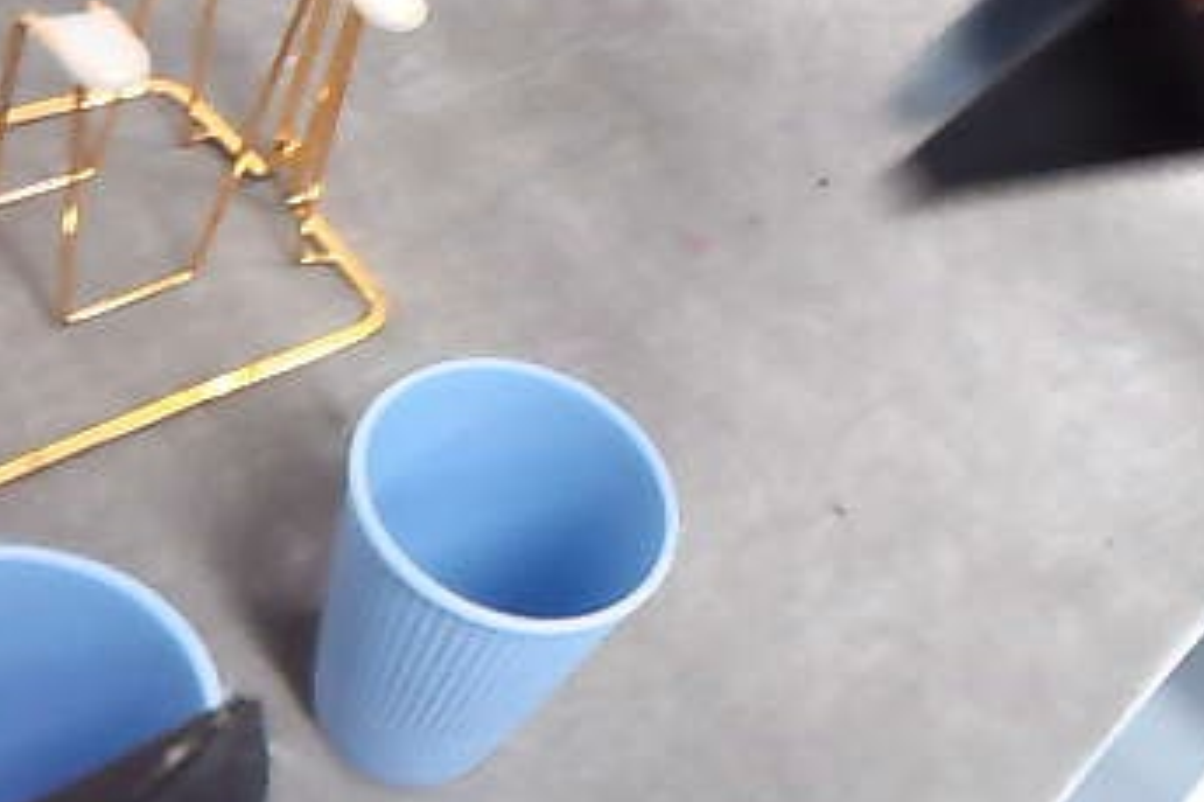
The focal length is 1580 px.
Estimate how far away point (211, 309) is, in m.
0.53
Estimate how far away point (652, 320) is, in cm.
61.5
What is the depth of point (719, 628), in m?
0.54
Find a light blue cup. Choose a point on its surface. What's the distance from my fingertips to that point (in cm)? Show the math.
Where the fingertips would meet: at (801, 743), depth ~ 13.3 cm
Light blue cup: at (509, 506), depth ~ 44.3 cm
Ahead = object depth - fingertip depth = 44.3 - 13.3 = 31.0 cm
Right of the fingertips ~ -8.2 cm
Down from the fingertips ~ -0.4 cm
Distance = sqrt(ahead**2 + right**2 + down**2) = sqrt(31.0**2 + (-8.2)**2 + (-0.4)**2) = 32.1 cm
